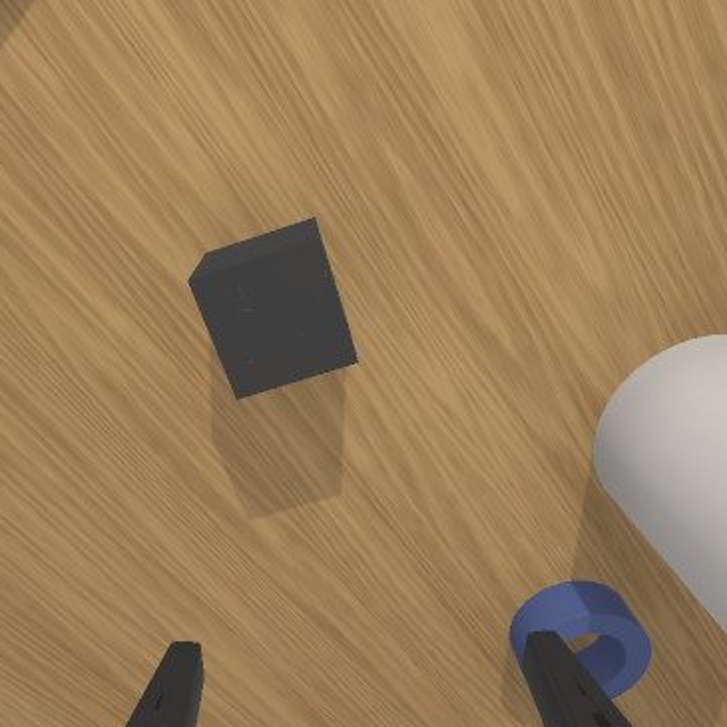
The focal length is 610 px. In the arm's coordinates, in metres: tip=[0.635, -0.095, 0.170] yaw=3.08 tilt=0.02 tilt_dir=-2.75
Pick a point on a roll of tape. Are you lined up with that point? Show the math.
Roll of tape: at (584, 616)
Spot straight below the gripper: (332, 418)
Error right in the image ≈ 0.096 m
Error up in the image ≈ -0.080 m
Image right, in the arm's axes = (cos(yaw), sin(yaw)) = (cos(3.08), sin(3.08)) = (-0.998, 0.062)
Image up, in the arm's axes = (-sin(yaw), cos(yaw)) = (-0.062, -0.998)
Move = error right × image right + error up × image up = 0.096 × (-0.998, 0.062) + (-0.080) × (-0.062, -0.998) = (-0.091, 0.086) m
Target = tip + move = (0.635, -0.095) + (-0.091, 0.086) = (0.544, -0.009) m
Length of the move = √((-0.091)² + 0.086²) = 0.125 m
Lined up (within 0.02 m)? 0.125 ≥ 0.02, so no
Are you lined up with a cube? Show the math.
Cube: at (273, 309)
Spot straight below the gripper: (332, 418)
Error right in the image ≈ -0.018 m
Error up in the image ≈ 0.052 m
Image right, in the arm's axes = (cos(yaw), sin(yaw)) = (cos(3.08), sin(3.08)) = (-0.998, 0.062)
Image up, in the arm's axes = (-sin(yaw), cos(yaw)) = (-0.062, -0.998)
Move = error right × image right + error up × image up = -0.018 × (-0.998, 0.062) + 0.052 × (-0.062, -0.998) = (0.015, -0.053) m
Target = tip + move = (0.635, -0.095) + (0.015, -0.053) = (0.650, -0.148) m
Length of the move = √(0.015² + (-0.053)²) = 0.055 m
Lined up (within 0.02 m)? 0.055 ≥ 0.02, so no
